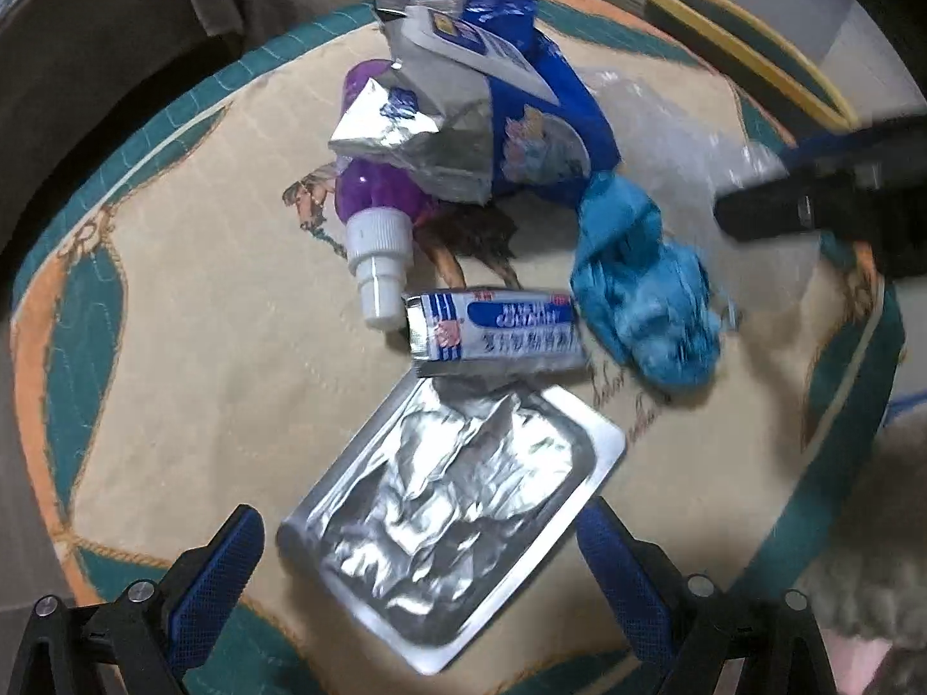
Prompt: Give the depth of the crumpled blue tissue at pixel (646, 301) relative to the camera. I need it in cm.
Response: Close to 9.9 cm.

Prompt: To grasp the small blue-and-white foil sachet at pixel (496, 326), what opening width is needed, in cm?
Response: About 2.6 cm across.

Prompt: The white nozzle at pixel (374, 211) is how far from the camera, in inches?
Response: About 4.5 in from the camera.

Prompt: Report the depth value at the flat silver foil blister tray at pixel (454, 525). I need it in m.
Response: 0.109 m or so.

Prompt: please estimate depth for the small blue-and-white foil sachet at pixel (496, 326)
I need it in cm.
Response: Its depth is about 10.9 cm.

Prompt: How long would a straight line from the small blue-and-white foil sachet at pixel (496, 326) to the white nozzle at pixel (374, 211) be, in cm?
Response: Approximately 5.3 cm.

